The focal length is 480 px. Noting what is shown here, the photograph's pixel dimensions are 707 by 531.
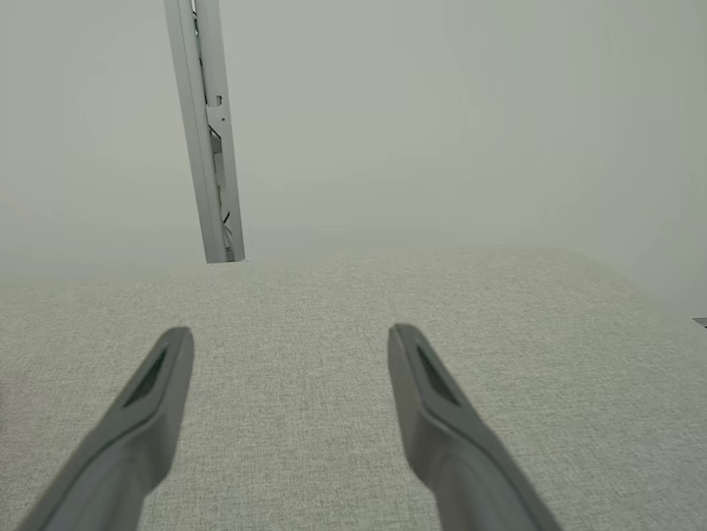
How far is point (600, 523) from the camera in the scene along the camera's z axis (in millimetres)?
233

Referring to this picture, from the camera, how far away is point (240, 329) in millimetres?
361

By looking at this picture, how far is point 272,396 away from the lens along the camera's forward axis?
0.295 metres

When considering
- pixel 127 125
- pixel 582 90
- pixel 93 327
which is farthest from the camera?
pixel 582 90

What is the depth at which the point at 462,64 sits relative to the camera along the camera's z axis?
2.342 feet

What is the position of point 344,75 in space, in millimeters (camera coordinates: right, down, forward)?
(-13, -273, 694)

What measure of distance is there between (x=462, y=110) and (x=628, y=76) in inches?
9.71

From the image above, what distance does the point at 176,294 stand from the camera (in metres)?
0.413

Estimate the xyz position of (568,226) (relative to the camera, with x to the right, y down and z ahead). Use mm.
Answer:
(355, -65, 861)

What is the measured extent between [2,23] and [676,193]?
1.059 meters

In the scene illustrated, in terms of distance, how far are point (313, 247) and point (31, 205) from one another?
450 mm

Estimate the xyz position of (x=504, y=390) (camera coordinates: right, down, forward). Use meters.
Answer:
(0.092, 0.077, 0.316)

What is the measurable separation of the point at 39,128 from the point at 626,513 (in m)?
0.773

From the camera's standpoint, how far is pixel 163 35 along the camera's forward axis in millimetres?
626

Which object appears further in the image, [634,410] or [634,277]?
[634,277]

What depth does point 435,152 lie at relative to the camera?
30.12 inches

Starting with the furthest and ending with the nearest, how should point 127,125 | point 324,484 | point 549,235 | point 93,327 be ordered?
point 549,235 > point 127,125 > point 93,327 > point 324,484

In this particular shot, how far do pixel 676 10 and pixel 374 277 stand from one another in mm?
630

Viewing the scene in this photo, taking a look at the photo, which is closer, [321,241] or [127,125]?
[127,125]

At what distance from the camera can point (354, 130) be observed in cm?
73.1

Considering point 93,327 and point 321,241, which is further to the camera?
point 321,241

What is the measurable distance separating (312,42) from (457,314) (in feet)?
1.516

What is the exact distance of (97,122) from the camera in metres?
0.653
